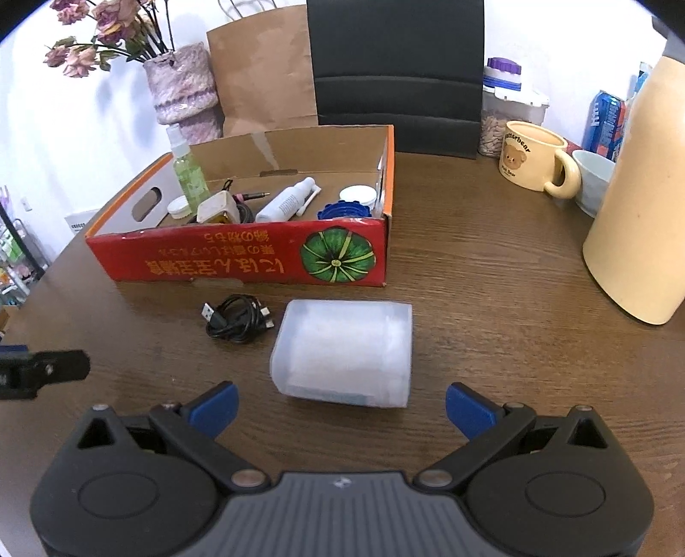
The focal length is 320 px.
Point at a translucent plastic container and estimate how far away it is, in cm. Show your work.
Location: (336, 351)
Endpoints: (274, 348), (411, 355)
Size in the image = sqrt((411 - 274)**2 + (355 - 348)**2) = 137 px
Real size ~ 8.2 cm
Depth = focal length * real size / size in the image = 320 * 8.2 / 137 = 19.2 cm
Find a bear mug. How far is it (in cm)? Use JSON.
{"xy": [534, 159], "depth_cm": 33.5}
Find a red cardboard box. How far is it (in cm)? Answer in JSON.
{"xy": [134, 238], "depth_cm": 25.1}
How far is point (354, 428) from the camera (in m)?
0.19
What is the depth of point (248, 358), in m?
0.23
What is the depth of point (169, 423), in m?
0.07
